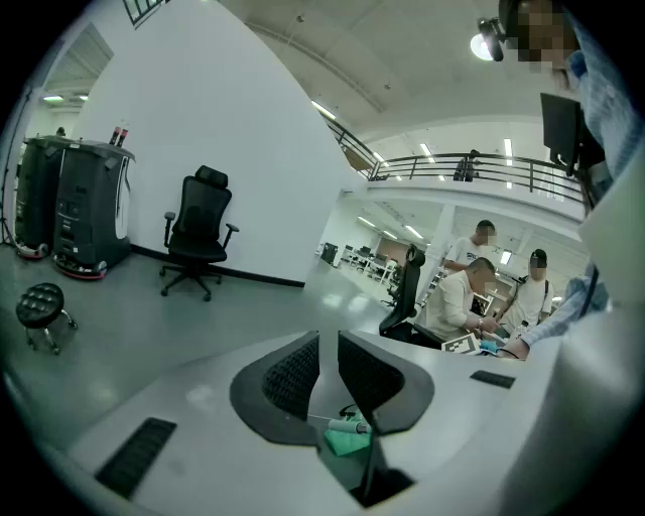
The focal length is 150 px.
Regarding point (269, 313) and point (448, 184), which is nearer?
point (269, 313)

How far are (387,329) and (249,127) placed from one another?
7.810 feet

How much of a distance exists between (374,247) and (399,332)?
533.2 cm

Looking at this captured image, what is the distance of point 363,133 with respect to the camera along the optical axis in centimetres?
465.3

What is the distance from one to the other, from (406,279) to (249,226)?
67.94 inches

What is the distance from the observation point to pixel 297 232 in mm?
2036

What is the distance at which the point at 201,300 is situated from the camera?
1.116 metres

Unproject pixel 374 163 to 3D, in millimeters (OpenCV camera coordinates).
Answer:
(1438, -2749, 3921)

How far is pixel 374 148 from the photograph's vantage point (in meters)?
5.272

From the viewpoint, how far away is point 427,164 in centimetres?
298.2

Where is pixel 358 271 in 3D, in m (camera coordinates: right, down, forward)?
(1.257, 0.525, 5.669)

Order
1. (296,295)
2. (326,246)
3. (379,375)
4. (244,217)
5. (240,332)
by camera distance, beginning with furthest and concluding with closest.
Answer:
(326,246), (296,295), (244,217), (240,332), (379,375)

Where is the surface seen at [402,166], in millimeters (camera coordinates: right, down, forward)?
(2086, -2456, 3489)

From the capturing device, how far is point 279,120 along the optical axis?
1.368m

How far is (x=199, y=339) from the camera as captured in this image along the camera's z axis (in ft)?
2.587

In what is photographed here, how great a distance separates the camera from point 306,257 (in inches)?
88.61

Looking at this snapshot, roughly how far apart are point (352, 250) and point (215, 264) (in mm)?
4726

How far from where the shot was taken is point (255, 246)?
1.809 meters

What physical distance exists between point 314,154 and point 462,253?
2.102m

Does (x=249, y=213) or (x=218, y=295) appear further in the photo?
(x=249, y=213)

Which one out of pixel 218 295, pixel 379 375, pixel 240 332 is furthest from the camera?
pixel 218 295

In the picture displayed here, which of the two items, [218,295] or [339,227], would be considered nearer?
[218,295]

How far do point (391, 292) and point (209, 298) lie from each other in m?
3.812
